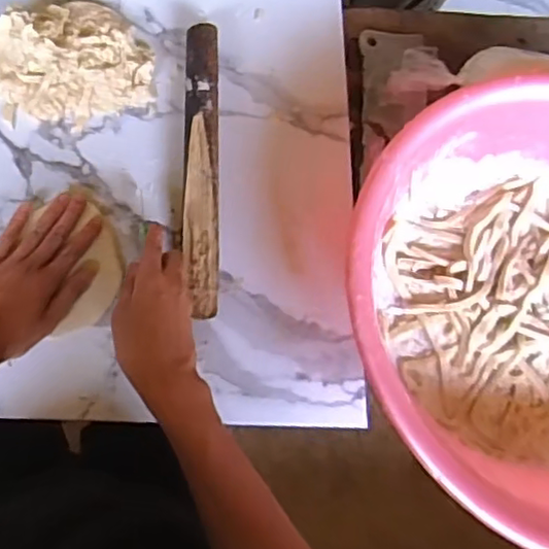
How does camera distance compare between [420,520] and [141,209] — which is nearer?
[141,209]

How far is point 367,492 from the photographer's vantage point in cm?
165.8

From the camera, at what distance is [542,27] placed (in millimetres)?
805

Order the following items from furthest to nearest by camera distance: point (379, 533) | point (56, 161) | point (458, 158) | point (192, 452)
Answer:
point (379, 533) → point (458, 158) → point (56, 161) → point (192, 452)

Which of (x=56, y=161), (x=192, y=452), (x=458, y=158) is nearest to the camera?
(x=192, y=452)

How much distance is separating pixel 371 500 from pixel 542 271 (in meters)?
1.052

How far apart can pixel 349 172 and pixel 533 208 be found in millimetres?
208

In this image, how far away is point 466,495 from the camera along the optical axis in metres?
0.579

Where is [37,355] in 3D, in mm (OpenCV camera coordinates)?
(-229, 78, 602)

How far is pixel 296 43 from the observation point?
2.308 ft

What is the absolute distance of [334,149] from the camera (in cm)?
70.3

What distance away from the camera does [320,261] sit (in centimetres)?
69.7

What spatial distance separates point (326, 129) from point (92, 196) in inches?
10.45

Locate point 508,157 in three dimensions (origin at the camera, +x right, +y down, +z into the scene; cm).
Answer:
(24.9, -13.5, 75.0)

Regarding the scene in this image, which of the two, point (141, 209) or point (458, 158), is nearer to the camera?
point (141, 209)

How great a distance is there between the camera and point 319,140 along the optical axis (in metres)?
0.700

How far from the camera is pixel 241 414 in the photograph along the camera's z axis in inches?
25.85

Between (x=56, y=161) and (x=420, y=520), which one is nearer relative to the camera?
(x=56, y=161)

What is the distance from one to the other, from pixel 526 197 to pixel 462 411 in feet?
0.792

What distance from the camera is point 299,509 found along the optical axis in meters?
1.607

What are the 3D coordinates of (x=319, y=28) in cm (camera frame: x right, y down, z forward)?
(5.2, -28.3, 71.6)

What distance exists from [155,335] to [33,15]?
1.175 ft

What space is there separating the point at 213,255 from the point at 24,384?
219mm
